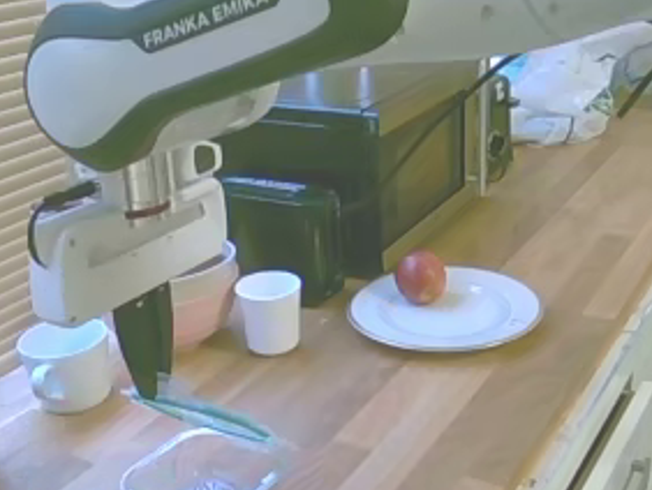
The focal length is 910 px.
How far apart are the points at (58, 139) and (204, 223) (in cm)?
23.3
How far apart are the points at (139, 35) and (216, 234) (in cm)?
30.1
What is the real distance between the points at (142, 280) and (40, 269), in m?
0.090
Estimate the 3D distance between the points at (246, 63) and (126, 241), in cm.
25.7
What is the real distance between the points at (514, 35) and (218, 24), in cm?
15.4
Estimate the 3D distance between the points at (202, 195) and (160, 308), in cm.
10.2
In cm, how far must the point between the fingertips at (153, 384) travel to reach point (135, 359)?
3.3
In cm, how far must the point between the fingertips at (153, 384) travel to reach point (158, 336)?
4.8
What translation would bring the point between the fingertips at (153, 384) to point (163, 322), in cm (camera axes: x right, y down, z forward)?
1.2, -5.4, -2.3
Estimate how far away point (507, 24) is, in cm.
45.7
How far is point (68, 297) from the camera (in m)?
0.654
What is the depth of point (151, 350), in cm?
75.5
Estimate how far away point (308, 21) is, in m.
0.459
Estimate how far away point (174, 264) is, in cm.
75.0
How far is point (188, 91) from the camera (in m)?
0.500
